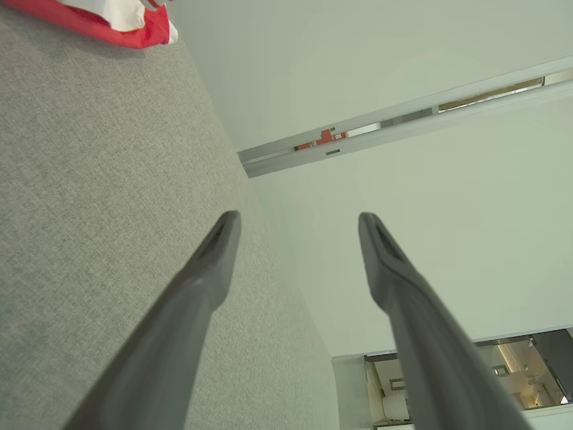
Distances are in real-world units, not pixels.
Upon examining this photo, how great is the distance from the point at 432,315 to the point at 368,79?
67.6 centimetres

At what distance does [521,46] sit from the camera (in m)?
0.57

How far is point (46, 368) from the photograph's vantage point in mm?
141

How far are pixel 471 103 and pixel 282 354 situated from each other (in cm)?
67.5

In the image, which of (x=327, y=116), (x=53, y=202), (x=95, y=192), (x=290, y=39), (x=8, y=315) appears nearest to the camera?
(x=8, y=315)

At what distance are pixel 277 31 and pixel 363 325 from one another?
3.466 feet

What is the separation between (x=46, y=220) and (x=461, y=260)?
104.2cm

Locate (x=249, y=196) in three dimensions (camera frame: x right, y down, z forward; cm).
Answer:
(-5.5, -2.7, 43.0)

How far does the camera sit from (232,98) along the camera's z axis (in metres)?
0.69

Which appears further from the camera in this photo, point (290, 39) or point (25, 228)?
point (290, 39)

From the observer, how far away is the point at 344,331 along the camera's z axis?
120.3cm

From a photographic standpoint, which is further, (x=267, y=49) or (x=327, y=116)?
(x=327, y=116)

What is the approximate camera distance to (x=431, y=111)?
678 mm

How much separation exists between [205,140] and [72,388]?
0.840 ft

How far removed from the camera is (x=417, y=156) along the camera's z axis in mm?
731

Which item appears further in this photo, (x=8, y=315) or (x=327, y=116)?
(x=327, y=116)

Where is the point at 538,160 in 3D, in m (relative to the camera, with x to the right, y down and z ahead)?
(0.640, -0.138, 0.710)

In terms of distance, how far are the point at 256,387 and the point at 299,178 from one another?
1.830ft

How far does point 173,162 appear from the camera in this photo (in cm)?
26.3

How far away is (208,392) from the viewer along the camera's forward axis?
245mm

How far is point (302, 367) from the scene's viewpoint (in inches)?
18.78

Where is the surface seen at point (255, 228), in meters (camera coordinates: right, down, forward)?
(-0.045, 0.019, 0.419)

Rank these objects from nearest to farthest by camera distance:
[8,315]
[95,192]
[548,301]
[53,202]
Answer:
[8,315] < [53,202] < [95,192] < [548,301]
